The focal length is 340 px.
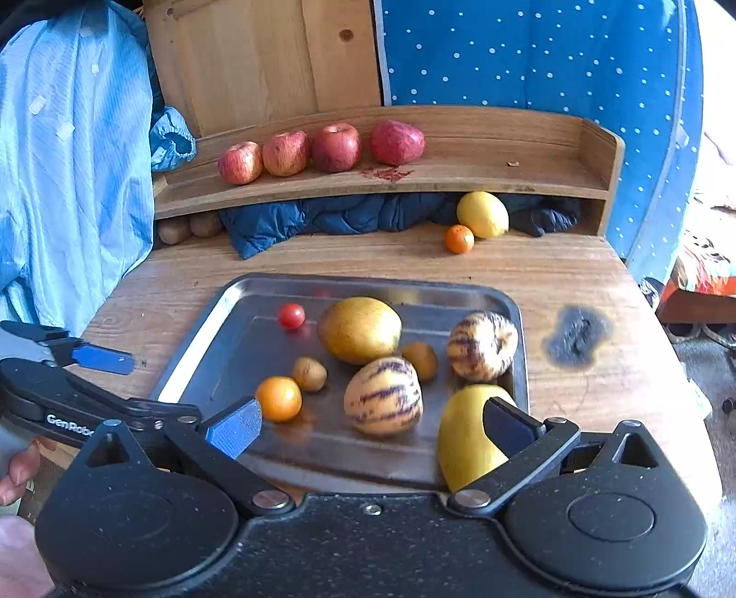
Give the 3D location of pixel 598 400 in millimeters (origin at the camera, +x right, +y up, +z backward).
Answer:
(180, -66, -226)

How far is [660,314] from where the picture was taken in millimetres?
895

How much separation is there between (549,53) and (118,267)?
685mm

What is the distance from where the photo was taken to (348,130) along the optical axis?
1.275ft

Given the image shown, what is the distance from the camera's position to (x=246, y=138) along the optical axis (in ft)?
1.449

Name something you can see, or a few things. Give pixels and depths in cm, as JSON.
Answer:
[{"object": "shelf", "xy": [506, 184], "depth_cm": 35.7}, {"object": "wooden table", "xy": [575, 285], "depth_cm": 32.1}]

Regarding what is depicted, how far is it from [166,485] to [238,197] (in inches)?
16.73

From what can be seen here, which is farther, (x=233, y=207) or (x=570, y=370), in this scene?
(x=233, y=207)

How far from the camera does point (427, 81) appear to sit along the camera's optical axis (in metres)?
0.373

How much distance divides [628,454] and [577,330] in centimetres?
24.4

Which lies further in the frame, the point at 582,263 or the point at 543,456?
the point at 582,263

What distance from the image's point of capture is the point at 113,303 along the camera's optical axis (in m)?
0.388

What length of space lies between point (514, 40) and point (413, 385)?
438 mm

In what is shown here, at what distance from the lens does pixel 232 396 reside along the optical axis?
27.1 centimetres

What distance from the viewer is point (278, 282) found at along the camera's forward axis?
0.354 meters

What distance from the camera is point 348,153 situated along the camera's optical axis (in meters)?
0.387

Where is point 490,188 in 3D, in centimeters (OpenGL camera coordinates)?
(13.7, 14.9, -36.5)

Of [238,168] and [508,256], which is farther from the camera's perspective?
[238,168]
